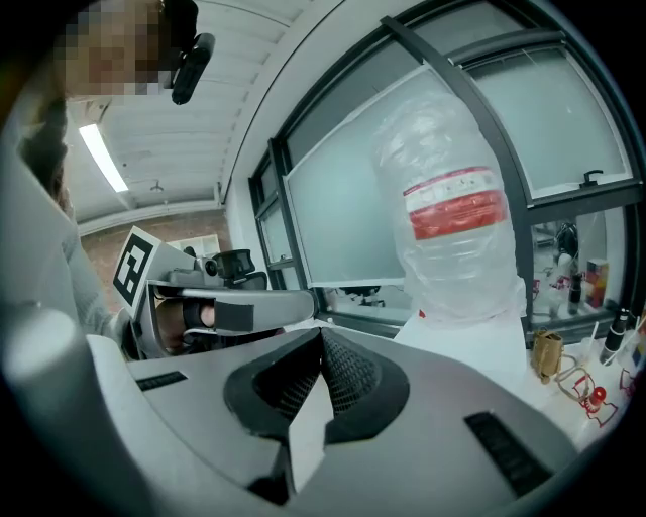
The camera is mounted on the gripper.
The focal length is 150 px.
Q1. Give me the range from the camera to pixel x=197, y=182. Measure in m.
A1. 2.074m

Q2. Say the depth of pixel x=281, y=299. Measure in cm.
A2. 9.8cm

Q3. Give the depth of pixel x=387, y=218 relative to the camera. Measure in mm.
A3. 885mm

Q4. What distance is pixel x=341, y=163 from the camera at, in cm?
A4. 101.6cm

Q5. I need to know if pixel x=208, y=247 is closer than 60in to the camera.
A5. nope

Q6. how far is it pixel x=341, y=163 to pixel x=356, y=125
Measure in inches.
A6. 11.3in

